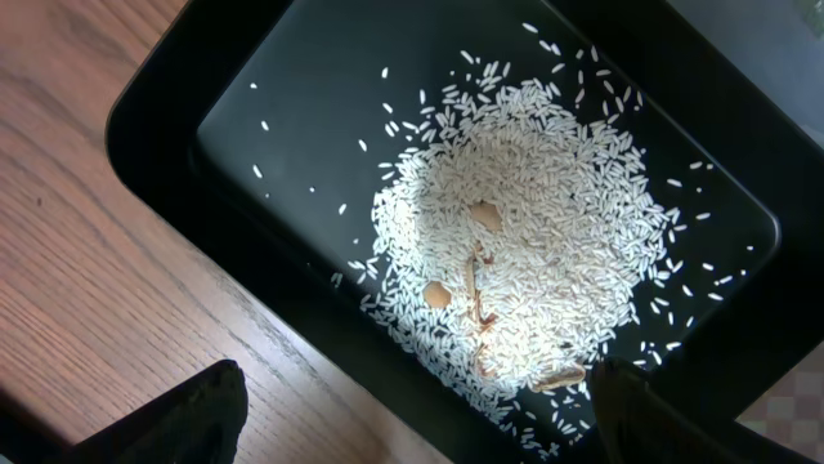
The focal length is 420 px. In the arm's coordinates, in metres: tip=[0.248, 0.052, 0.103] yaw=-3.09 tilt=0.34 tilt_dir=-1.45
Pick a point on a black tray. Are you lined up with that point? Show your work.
Black tray: at (267, 226)
Going straight down, the gripper lands at: (418, 275)
Error right in the image: about -0.075 m
Error up in the image: about 0.023 m
Image right, in the arm's axes = (cos(yaw), sin(yaw)) = (cos(-3.09), sin(-3.09)) = (-0.999, -0.052)
Image up, in the arm's axes = (-sin(yaw), cos(yaw)) = (0.052, -0.999)
Move = error right * image right + error up * image up = -0.075 * (-0.999, -0.052) + 0.023 * (0.052, -0.999) = (0.076, -0.019) m
Target = tip + move = (0.248, 0.052) + (0.076, -0.019) = (0.324, 0.033) m
Distance to move = sqrt(0.076^2 + (-0.019)^2) = 0.078 m
Lined up (within 0.02 m)? 0.078 >= 0.02, so no
